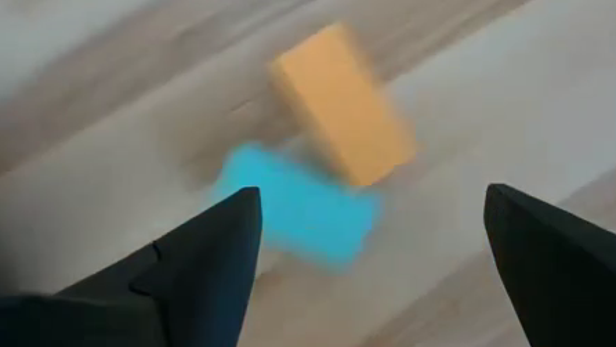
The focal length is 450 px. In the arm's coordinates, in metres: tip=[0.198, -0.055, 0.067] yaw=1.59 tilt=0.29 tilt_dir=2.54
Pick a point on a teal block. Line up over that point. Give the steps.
Teal block: pixel (319, 214)
Spot straight below the gripper: (327, 156)
Offset right in the picture ≈ -0.003 m
Offset up in the picture ≈ -0.024 m
Picture right, in the arm's axes = (cos(yaw), sin(yaw)) = (cos(1.59), sin(1.59)) = (-0.019, 1.000)
Picture up, in the arm's axes = (-sin(yaw), cos(yaw)) = (-1.000, -0.019)
Move = offset right · picture right + offset up · picture up = -0.003 · (-0.019, 1.000) + (-0.024) · (-1.000, -0.019) = (0.024, -0.003) m
New position = tip + move = (0.198, -0.055) + (0.024, -0.003) = (0.222, -0.058) m
Distance to move = √(0.024² + (-0.003)²) = 0.024 m
Lined up to begin with (within 0.02 m)? 0.024 ≥ 0.02, so no
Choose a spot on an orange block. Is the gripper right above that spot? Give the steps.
Orange block: pixel (322, 73)
Spot straight below the gripper: (327, 156)
Offset right in the picture ≈ -0.002 m
Offset up in the picture ≈ 0.033 m
Picture right, in the arm's axes = (cos(yaw), sin(yaw)) = (cos(1.59), sin(1.59)) = (-0.019, 1.000)
Picture up, in the arm's axes = (-sin(yaw), cos(yaw)) = (-1.000, -0.019)
Move = offset right · picture right + offset up · picture up = -0.002 · (-0.019, 1.000) + 0.033 · (-1.000, -0.019) = (-0.033, -0.003) m
New position = tip + move = (0.198, -0.055) + (-0.033, -0.003) = (0.165, -0.058) m
Distance to move = √((-0.033)² + (-0.003)²) = 0.033 m
Lined up (within 0.02 m)? 0.033 ≥ 0.02, so no
